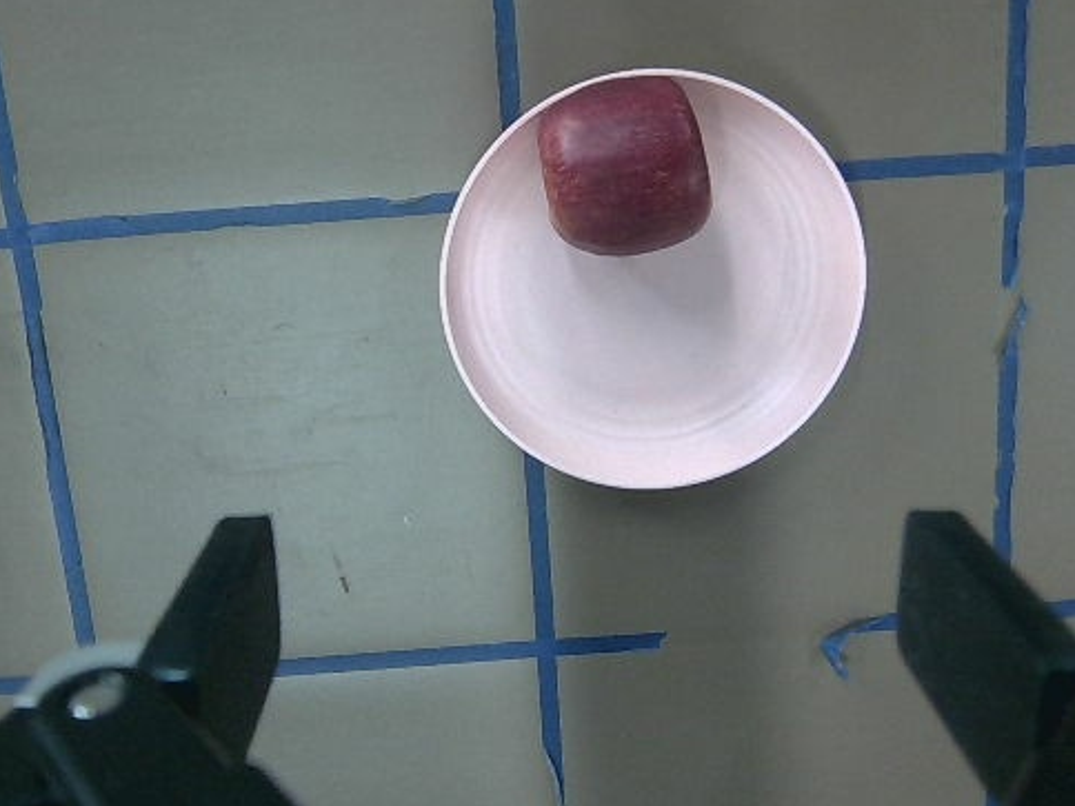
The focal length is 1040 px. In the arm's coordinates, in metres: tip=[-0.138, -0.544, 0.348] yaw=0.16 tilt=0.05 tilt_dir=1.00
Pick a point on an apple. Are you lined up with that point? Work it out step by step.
Apple: pixel (618, 143)
Spot straight below the gripper: (529, 249)
Error right in the picture ≈ 0.034 m
Error up in the picture ≈ 0.052 m
Picture right, in the arm's axes = (cos(yaw), sin(yaw)) = (cos(0.16), sin(0.16)) = (0.987, 0.159)
Picture up, in the arm's axes = (-sin(yaw), cos(yaw)) = (-0.159, 0.987)
Move = error right × picture right + error up × picture up = 0.034 × (0.987, 0.159) + 0.052 × (-0.159, 0.987) = (0.025, 0.057) m
Goal = tip + move = (-0.138, -0.544) + (0.025, 0.057) = (-0.113, -0.487) m
Length of the move = √(0.025² + 0.057²) = 0.062 m
Lined up (within 0.02 m)? 0.062 ≥ 0.02, so no
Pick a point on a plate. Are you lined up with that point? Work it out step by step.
Plate: pixel (658, 369)
Spot straight below the gripper: (529, 249)
Error right in the picture ≈ 0.062 m
Error up in the picture ≈ -0.060 m
Picture right, in the arm's axes = (cos(yaw), sin(yaw)) = (cos(0.16), sin(0.16)) = (0.987, 0.159)
Picture up, in the arm's axes = (-sin(yaw), cos(yaw)) = (-0.159, 0.987)
Move = error right × picture right + error up × picture up = 0.062 × (0.987, 0.159) + (-0.060) × (-0.159, 0.987) = (0.071, -0.049) m
Goal = tip + move = (-0.138, -0.544) + (0.071, -0.049) = (-0.067, -0.593) m
Length of the move = √(0.071² + (-0.049)²) = 0.086 m
Lined up (within 0.02 m)? 0.086 ≥ 0.02, so no
